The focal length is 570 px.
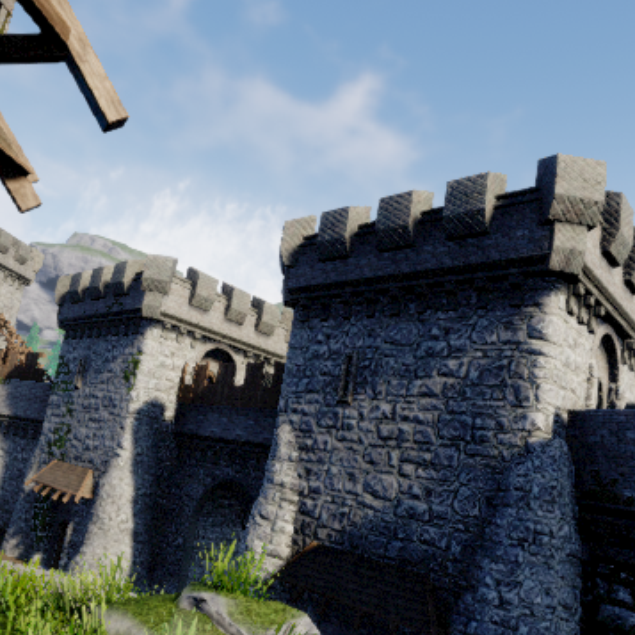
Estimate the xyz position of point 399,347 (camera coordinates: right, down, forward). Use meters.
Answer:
(2.61, 1.06, 18.90)

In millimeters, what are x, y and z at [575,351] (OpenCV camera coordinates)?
(7462, 1069, 17260)

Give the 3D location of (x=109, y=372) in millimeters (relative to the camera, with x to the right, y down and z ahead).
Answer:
(-11466, 3085, 30220)

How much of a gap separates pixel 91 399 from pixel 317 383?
16255mm

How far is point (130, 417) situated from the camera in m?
27.9

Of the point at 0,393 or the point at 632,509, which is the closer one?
the point at 632,509

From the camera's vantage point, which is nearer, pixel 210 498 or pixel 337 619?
pixel 337 619

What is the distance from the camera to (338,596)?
53.8 ft

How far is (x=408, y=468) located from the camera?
17.3 meters

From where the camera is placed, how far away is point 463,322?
17725 mm

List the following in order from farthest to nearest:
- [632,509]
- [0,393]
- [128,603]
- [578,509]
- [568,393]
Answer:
[0,393] → [568,393] → [578,509] → [632,509] → [128,603]

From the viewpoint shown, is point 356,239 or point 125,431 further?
point 125,431

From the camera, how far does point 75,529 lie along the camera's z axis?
27965mm

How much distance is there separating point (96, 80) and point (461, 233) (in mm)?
15520

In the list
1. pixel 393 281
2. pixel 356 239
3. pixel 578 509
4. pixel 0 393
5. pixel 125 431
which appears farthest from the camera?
pixel 0 393

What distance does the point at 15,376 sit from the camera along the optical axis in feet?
130

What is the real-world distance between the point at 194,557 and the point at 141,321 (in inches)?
491

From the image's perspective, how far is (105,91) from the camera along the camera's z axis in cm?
341

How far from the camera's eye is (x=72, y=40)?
334 cm

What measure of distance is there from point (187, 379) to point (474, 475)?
18.6 meters

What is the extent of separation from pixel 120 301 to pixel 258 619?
2629 centimetres

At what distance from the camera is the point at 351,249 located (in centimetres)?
2073

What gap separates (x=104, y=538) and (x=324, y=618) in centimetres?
1358
